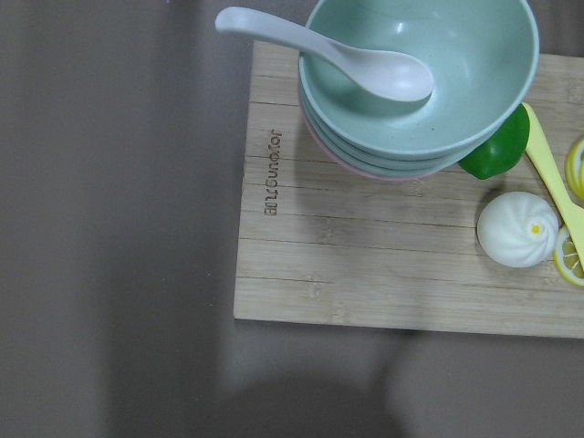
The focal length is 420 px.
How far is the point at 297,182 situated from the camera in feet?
1.136

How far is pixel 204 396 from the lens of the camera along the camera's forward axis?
341 mm

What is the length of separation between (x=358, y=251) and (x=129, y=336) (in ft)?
0.652

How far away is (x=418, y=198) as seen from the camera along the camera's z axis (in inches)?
13.83

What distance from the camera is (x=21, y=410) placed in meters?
0.335

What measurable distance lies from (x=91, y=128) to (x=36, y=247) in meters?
0.108

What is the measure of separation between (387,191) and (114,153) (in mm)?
230

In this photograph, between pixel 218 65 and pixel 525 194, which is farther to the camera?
pixel 218 65

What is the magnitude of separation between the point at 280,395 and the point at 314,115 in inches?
8.86

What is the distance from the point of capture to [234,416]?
0.340m

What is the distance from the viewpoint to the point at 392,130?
0.293 m

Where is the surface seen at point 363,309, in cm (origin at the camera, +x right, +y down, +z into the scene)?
(5.7, 7.5, 34.3)

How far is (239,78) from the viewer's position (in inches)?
14.29

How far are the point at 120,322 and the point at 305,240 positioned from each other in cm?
16.4

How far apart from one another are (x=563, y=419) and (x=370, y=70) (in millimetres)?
325

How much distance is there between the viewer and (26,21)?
36.1 centimetres

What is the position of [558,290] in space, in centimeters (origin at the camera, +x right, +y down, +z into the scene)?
(22.2, 6.1, 35.2)

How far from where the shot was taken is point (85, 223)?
348 mm

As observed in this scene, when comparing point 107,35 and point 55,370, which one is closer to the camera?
point 55,370

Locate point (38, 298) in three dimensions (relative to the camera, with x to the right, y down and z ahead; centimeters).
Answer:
(-20.7, 6.6, 34.2)
